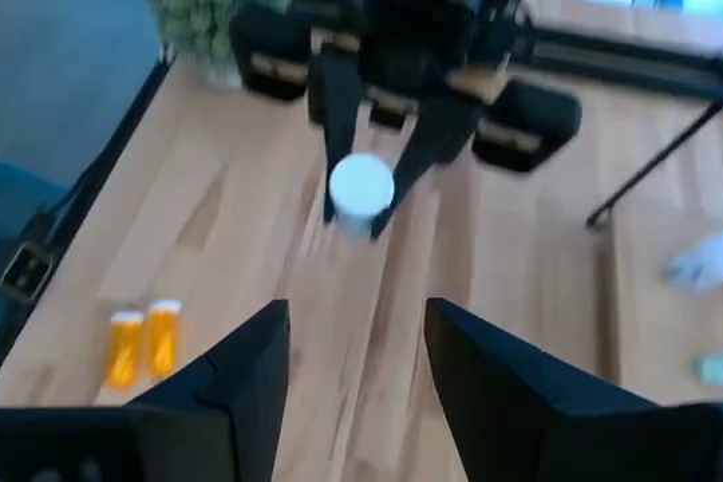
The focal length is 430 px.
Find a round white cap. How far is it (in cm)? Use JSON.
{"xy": [360, 180], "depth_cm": 18.8}
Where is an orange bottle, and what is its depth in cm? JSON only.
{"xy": [129, 320], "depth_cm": 38.5}
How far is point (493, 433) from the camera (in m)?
0.072
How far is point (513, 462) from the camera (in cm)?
6.7
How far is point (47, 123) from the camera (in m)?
1.605
